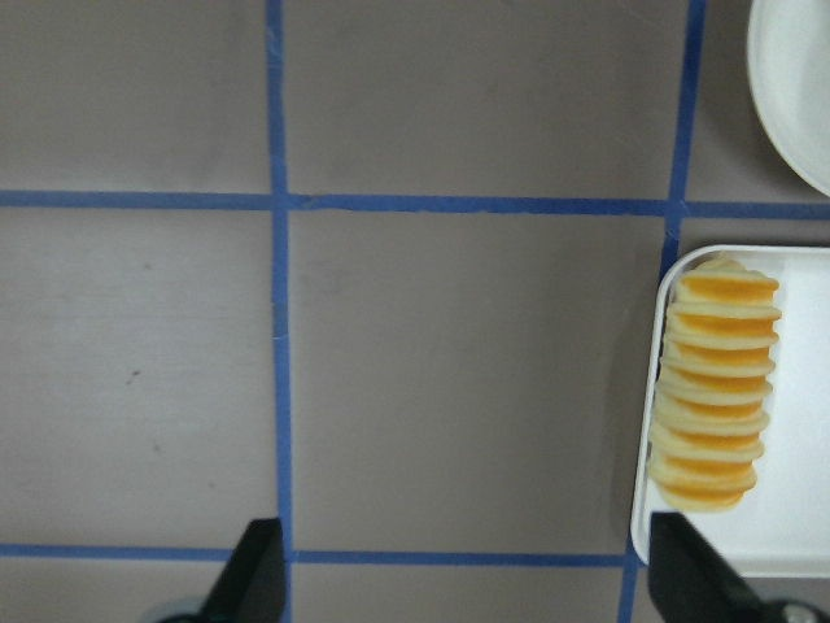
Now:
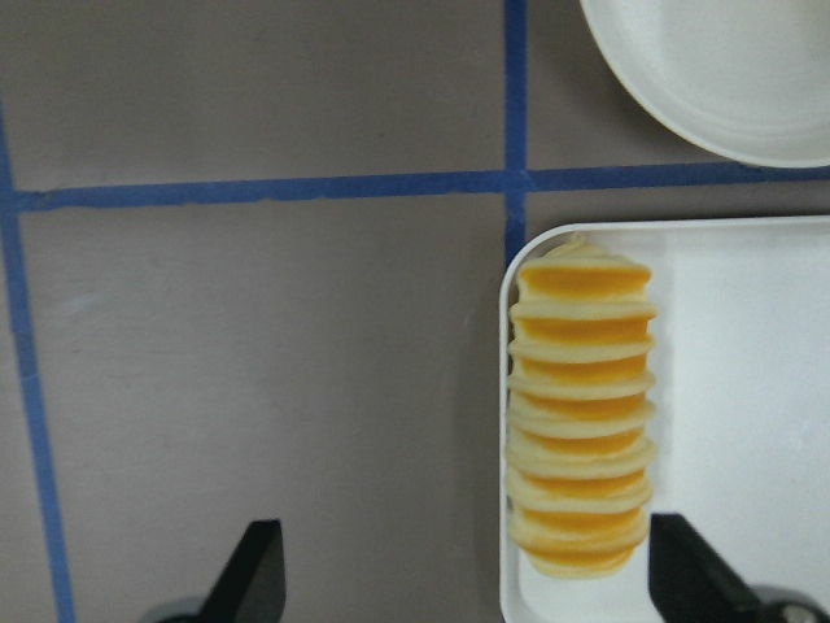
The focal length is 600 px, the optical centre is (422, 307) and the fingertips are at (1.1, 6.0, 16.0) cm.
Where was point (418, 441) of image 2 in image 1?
[578, 404]
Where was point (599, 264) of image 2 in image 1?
[747, 277]
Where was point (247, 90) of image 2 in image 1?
[478, 128]
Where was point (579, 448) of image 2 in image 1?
[718, 413]
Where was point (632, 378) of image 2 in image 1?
[762, 363]
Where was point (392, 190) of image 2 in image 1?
[580, 210]
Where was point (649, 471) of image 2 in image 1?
[762, 435]
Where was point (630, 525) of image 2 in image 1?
[745, 474]
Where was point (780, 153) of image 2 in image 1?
out of view
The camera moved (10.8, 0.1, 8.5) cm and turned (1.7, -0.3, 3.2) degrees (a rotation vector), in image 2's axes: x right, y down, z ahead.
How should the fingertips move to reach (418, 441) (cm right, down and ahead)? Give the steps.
Same point in image 1: (578, 404)
Lens distortion: small
Corrected for the turn = (578, 404) rotated by (-1.7, 0.3, -3.2) degrees = (588, 413)
Parallax in x = 588 - 418 = 170 px
Pixels from centre = 588 - 422 = 166 px
Depth = (focal length * move right - pixels from centre * move ahead) / parallax = (600 * 10.8 - 166 * 8.5) / 170 = (6480 - 1411) / 170 = 5069 / 170 = 29.8 cm
Right of the camera = (x - centre x) * depth / focal length = (418 - 422) * 29.8 / 600 = -0.2 cm
Down from the camera = (y - centre y) * depth / focal length = (441 - 307) * 29.8 / 600 = 6.7 cm
From the fingertips = (right, down, depth) - fingertips = (-0.2, 6.7, 29.8) - (1.1, 6.0, 16.0) = (-1.3, 0.7, 13.8) cm
Between the fingers? no
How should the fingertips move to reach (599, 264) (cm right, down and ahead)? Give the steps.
Same point in image 1: (747, 277)
Lens distortion: small
Corrected for the turn = (747, 277) rotated by (-1.7, 0.3, -3.2) degrees = (749, 277)
Parallax in x = 749 - 599 = 150 px
Pixels from centre = 749 - 422 = 327 px
Depth = (focal length * move right - pixels from centre * move ahead) / parallax = (600 * 10.8 - 327 * 8.5) / 150 = (6480 - 2779.5) / 150 = 3700.5 / 150 = 24.7 cm
Right of the camera = (x - centre x) * depth / focal length = (599 - 422) * 24.7 / 600 = 7.3 cm
Down from the camera = (y - centre y) * depth / focal length = (264 - 307) * 24.7 / 600 = -1.8 cm
From the fingertips = (right, down, depth) - fingertips = (7.3, -1.8, 24.7) - (1.1, 6.0, 16.0) = (6.2, -7.8, 8.7) cm
Between the fingers? no
